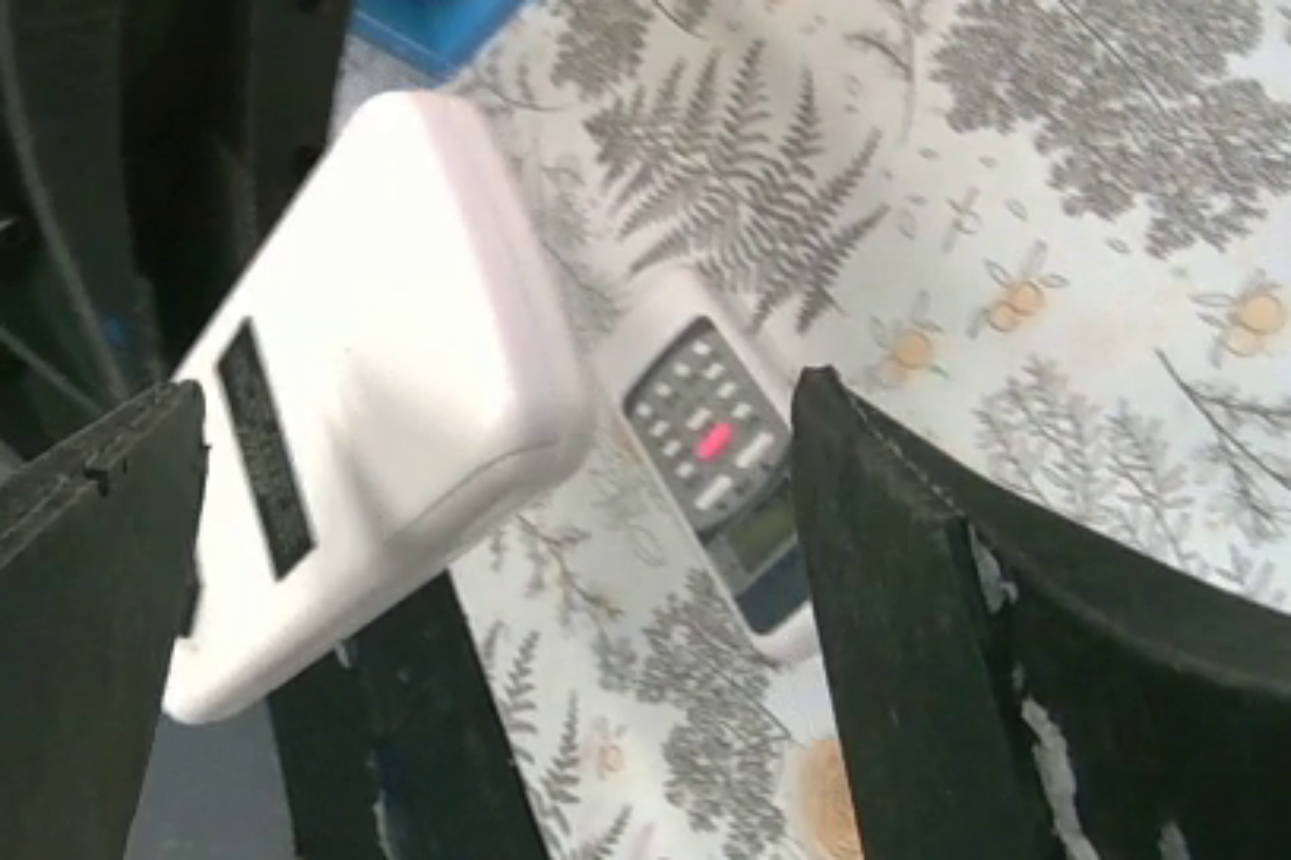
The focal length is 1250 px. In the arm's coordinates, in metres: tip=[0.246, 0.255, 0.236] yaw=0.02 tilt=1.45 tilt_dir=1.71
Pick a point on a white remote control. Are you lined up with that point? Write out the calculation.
White remote control: pixel (704, 399)
Spot straight below the gripper: (499, 407)
Error right in the image ≈ -0.120 m (as if seen from straight overhead; perspective puts the point's pixel right of the landing spot)
Error up in the image ≈ 0.102 m
Image right, in the arm's axes = (cos(yaw), sin(yaw)) = (cos(0.02), sin(0.02)) = (1.000, 0.020)
Image up, in the arm's axes = (-sin(yaw), cos(yaw)) = (-0.020, 1.000)
Move = error right · image right + error up · image up = -0.120 · (1.000, 0.020) + 0.102 · (-0.020, 1.000) = (-0.122, 0.100) m
New position = tip + move = (0.246, 0.255) + (-0.122, 0.100) = (0.124, 0.355) m
Length of the move = √((-0.122)² + 0.100²) = 0.158 m
Lined up (within 0.02 m)? 0.158 ≥ 0.02, so no
